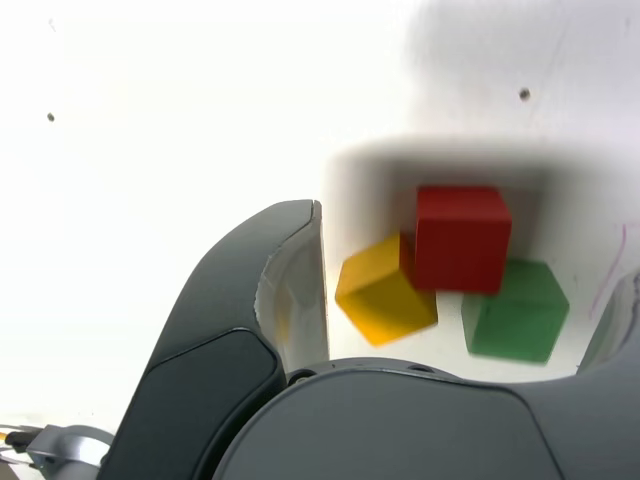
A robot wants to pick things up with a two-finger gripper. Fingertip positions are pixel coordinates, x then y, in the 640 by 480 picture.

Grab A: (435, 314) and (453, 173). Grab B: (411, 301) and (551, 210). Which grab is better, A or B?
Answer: A

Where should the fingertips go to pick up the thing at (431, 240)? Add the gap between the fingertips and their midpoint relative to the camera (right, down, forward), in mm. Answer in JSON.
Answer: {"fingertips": [[442, 319], [514, 187]], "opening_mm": 90, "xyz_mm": [87, 11, 214]}

